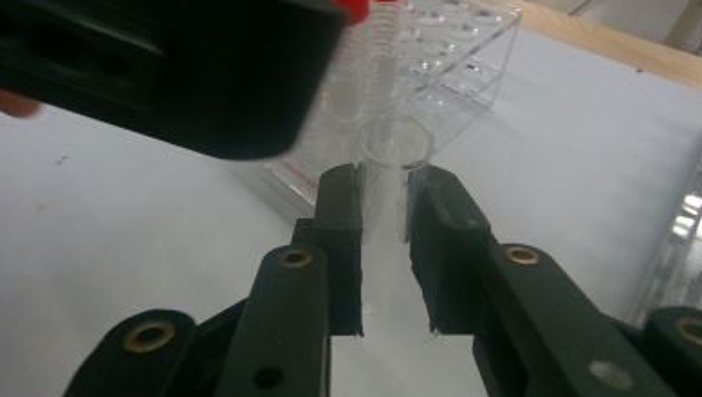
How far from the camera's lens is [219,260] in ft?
0.702

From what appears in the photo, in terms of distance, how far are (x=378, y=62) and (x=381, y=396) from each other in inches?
5.78

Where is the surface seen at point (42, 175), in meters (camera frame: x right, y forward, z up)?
(-0.202, 0.258, 0.015)

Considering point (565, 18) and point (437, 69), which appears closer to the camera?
point (437, 69)

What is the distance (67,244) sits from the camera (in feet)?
0.731

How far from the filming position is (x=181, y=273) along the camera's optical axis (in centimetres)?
20.9

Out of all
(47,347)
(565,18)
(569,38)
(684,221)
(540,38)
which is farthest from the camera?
(565,18)

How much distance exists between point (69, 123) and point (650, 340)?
0.352 metres

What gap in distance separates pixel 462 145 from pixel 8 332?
274 millimetres

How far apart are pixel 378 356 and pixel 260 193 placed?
120 millimetres

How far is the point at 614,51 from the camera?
1.230 ft

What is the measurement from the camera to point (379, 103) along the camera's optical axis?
18.8cm

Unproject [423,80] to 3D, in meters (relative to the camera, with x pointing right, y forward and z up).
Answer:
(0.037, 0.201, 0.060)

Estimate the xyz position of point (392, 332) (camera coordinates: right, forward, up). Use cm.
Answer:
(2.0, 18.6, -6.4)

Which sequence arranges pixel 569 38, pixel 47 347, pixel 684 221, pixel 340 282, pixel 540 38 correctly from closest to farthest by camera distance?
pixel 340 282 < pixel 47 347 < pixel 684 221 < pixel 540 38 < pixel 569 38

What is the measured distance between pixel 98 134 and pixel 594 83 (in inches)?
14.91

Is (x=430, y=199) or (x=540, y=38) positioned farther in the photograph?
(x=540, y=38)

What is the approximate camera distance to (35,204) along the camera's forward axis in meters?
0.242

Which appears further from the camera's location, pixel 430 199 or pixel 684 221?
pixel 684 221

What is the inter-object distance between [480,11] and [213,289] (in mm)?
225

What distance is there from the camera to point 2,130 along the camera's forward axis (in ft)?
0.941

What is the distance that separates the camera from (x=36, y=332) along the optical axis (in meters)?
0.191

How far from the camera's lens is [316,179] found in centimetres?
21.4
